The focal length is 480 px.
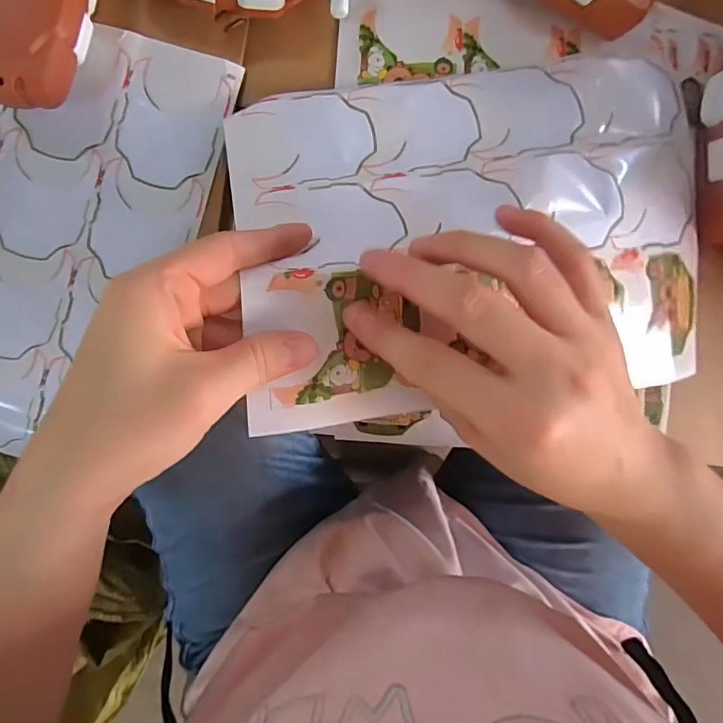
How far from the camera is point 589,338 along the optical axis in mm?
190

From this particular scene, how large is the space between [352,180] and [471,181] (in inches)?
2.45

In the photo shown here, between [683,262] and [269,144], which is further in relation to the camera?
[683,262]

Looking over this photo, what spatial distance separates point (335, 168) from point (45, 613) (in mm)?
239

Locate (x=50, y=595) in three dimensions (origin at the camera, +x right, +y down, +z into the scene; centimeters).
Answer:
(-12.5, 9.1, 19.3)

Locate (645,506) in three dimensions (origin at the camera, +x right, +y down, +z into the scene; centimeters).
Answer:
(11.2, 5.5, 22.1)

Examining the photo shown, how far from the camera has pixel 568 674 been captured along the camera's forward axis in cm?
22.7

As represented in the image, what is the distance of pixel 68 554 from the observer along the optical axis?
0.588 feet

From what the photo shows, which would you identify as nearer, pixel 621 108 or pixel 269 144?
pixel 269 144

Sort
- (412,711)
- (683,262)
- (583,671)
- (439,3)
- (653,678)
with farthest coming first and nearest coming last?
1. (653,678)
2. (683,262)
3. (439,3)
4. (583,671)
5. (412,711)

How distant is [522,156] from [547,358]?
133 millimetres

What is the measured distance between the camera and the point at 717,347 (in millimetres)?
327

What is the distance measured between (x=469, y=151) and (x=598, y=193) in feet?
0.226

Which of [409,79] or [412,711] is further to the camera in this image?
[409,79]

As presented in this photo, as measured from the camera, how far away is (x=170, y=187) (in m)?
0.253

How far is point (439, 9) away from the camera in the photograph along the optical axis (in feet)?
0.846

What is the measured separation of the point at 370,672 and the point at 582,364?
0.501 ft

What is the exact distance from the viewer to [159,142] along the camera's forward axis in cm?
24.9

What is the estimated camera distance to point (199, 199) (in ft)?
0.844

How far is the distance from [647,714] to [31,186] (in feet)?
1.229

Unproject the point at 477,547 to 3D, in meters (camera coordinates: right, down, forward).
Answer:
(0.078, 0.126, 0.378)

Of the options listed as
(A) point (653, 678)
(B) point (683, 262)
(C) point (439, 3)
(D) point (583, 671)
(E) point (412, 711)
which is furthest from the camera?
(A) point (653, 678)

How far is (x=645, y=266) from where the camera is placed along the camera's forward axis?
274 millimetres
